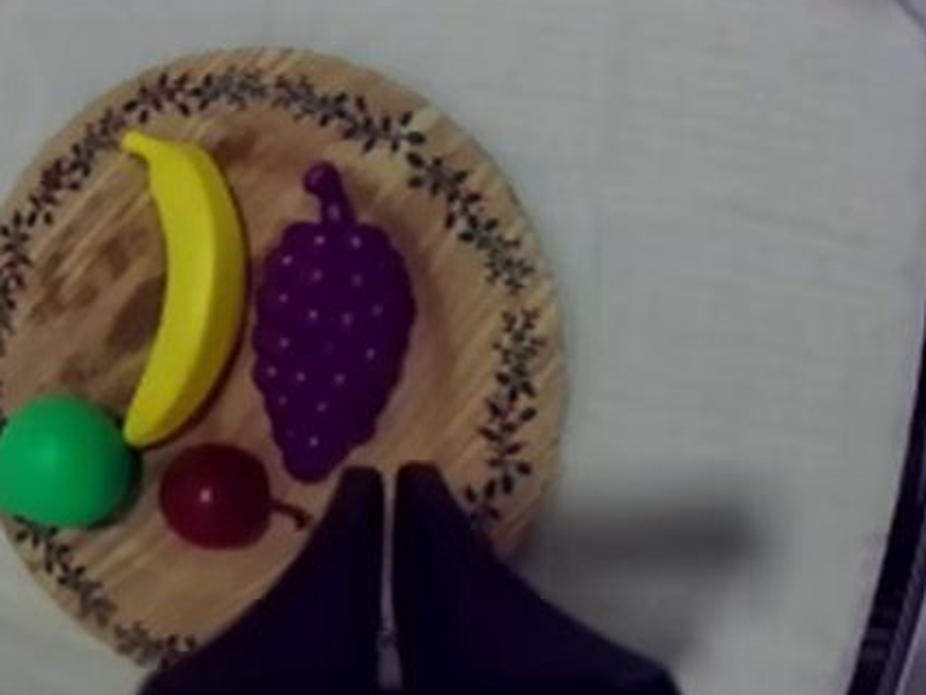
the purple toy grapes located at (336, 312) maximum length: 4.7 inches.
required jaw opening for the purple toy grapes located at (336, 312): 2.6 inches.
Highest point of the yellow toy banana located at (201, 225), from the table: 1.4 inches.
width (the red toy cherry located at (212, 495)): 2.0 inches.
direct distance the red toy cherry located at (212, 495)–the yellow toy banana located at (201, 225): 4.9 inches.
